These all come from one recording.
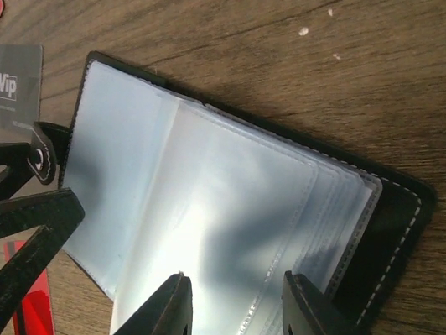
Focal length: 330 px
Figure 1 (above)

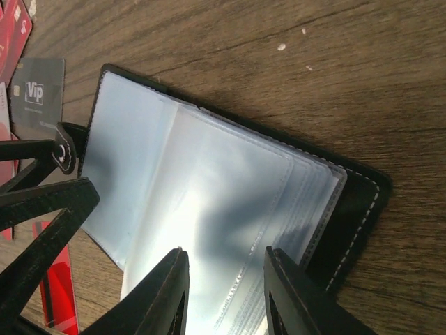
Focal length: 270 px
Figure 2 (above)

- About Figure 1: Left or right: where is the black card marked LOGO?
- left
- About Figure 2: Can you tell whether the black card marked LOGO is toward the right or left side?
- left
